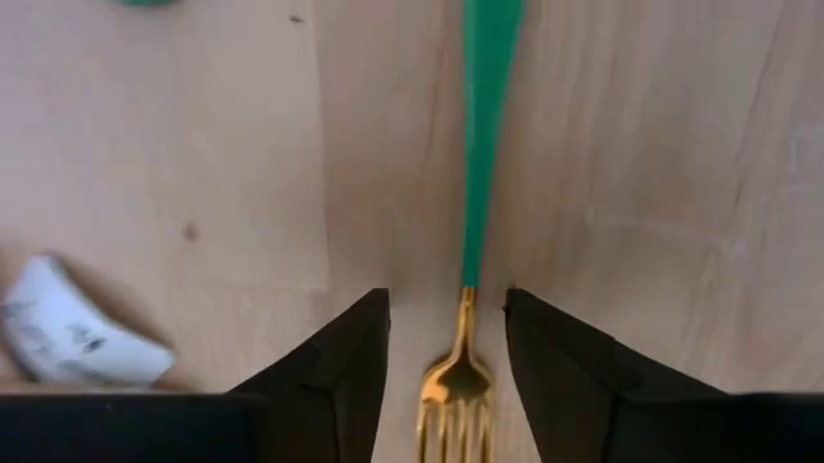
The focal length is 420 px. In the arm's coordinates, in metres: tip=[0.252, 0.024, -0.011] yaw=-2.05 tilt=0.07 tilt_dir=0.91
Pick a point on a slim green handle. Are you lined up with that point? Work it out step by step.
Slim green handle: pixel (482, 58)
Going straight down, the gripper lands at: (454, 308)
Offset right in the image ≈ 0.004 m
Offset up in the image ≈ 0.060 m
Image right, in the arm's axes = (cos(yaw), sin(yaw)) = (cos(-2.05), sin(-2.05)) = (-0.461, -0.887)
Image up, in the arm's axes = (-sin(yaw), cos(yaw)) = (0.887, -0.461)
Move = offset right · image right + offset up · image up = 0.004 · (-0.461, -0.887) + 0.060 · (0.887, -0.461) = (0.051, -0.031) m
New position = tip + move = (0.252, 0.024) + (0.051, -0.031) = (0.303, -0.007) m
Length of the move = √(0.051² + (-0.031)²) = 0.060 m
Lined up (within 0.02 m)? 0.060 ≥ 0.02, so no
